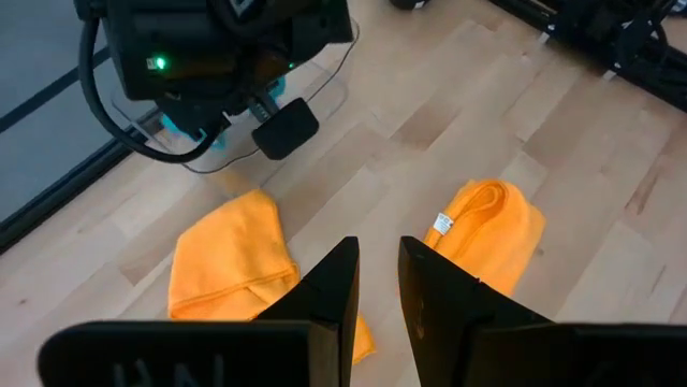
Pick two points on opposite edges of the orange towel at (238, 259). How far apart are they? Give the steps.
Actual size ~ 12.7 cm
Opposite edges: (169, 283), (285, 243)
Size in pixels = sqrt((285 - 169)**2 + (283 - 243)**2) = 123 px
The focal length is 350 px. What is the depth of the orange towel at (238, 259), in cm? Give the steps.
Distance = focal length * actual size / size in pixels = 350 * 12.7 / 123 = 36.1 cm
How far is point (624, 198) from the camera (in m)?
0.434
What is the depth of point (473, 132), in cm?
46.9
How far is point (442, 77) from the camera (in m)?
0.503
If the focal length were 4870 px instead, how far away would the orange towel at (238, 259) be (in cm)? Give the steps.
Distance = focal length * actual size / size in pixels = 4870 * 12.7 / 123 = 502.8 cm
